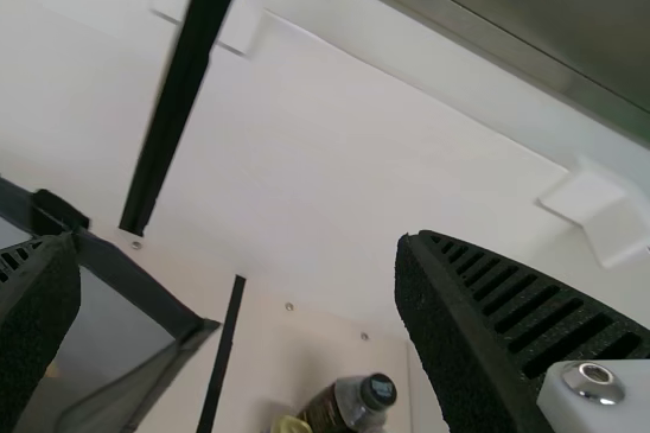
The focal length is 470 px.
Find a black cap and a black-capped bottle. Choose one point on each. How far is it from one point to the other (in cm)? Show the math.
Black cap: at (377, 387), depth ≈ 52.1 cm
Black-capped bottle: at (354, 405), depth ≈ 53.2 cm
Difference in the image plane ≈ 3.5 cm
Depth difference = 53.2 − 52.1 = 1.1 cm
Distance = √(difference in the image plane² + depth difference²) = √(3.5² + 1.1²) = 3.7 cm
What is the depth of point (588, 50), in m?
0.586
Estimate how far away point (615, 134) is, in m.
0.603
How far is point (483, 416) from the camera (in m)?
0.071
